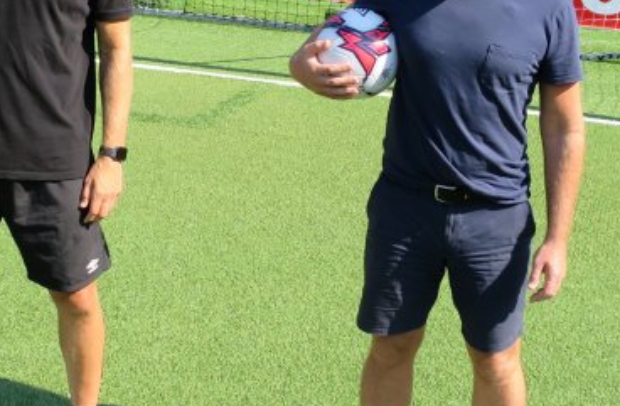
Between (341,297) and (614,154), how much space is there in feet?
10.6

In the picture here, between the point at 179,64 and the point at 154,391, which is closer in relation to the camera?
the point at 154,391

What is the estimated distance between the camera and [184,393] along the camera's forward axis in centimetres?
417

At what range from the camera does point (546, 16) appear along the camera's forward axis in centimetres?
294

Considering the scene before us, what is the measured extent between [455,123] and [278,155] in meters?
4.16

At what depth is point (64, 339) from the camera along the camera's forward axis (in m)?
3.53

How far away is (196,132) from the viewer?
7.58m

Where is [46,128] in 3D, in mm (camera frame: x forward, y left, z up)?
(3226, 773, 217)

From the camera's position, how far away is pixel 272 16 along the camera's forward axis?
39.8 ft

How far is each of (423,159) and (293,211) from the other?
3.11m

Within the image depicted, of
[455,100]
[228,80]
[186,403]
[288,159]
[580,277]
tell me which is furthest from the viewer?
[228,80]

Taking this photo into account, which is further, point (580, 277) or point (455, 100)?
point (580, 277)

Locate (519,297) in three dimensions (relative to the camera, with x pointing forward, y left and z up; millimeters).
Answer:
(3174, -587, -262)

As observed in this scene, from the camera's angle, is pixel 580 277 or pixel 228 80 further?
pixel 228 80

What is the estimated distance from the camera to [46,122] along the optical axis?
3.22 metres

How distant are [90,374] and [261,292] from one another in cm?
157

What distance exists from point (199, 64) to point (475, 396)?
6846mm

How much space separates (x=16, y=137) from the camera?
3.21m

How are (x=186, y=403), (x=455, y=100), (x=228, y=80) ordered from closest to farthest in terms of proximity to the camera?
(x=455, y=100), (x=186, y=403), (x=228, y=80)

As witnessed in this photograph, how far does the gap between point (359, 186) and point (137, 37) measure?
4.87m

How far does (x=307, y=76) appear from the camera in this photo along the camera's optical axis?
2960 mm

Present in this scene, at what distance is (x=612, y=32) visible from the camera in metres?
11.7

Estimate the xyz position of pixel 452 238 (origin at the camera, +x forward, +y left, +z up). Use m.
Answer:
(3.06, -0.39, -0.09)
